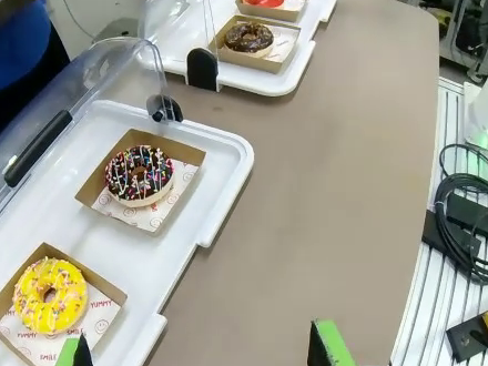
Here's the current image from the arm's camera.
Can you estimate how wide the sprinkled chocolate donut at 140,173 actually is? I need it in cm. Roughly 9.2 cm
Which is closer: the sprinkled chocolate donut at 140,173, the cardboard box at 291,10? The sprinkled chocolate donut
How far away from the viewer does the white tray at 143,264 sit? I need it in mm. Roughly 495 mm
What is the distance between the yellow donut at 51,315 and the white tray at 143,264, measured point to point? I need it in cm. Roughly 13.0 cm
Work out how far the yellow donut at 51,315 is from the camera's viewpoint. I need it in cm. Roughly 43.4 cm
